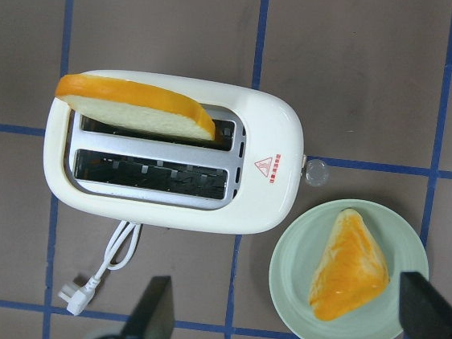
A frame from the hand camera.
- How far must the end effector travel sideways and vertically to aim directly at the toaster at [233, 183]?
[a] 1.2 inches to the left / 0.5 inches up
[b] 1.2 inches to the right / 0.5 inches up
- a
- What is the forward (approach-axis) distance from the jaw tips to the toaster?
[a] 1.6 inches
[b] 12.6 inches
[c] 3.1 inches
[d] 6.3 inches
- d
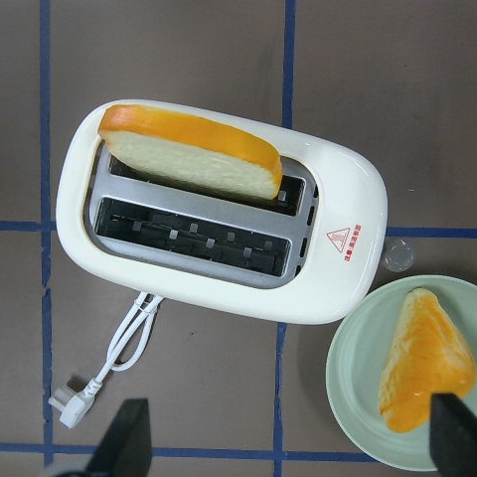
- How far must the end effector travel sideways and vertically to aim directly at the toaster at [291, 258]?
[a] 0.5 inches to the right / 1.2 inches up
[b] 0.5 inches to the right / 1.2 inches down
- a
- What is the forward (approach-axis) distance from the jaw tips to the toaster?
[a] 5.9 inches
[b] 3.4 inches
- a
